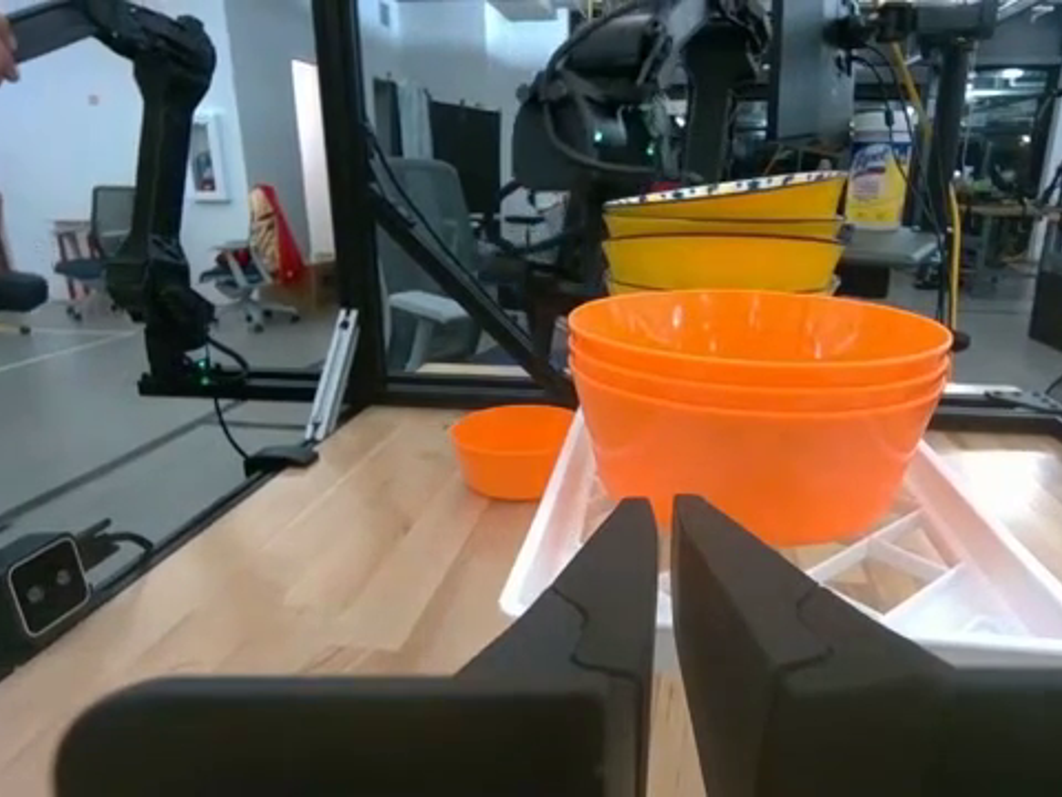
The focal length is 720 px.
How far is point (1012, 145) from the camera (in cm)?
525.8
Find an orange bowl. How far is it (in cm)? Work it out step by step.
Position in the image: (802, 472)
Opposite edges: (596, 455), (903, 470)
Span in the image = sqrt((903 - 596)^2 + (470 - 455)^2) = 307 px
True span: about 8.5 cm
Distance = focal length * true span / span in the image = 720 * 8.5 / 307 = 19.9 cm
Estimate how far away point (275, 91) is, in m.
5.058
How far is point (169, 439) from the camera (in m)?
3.061
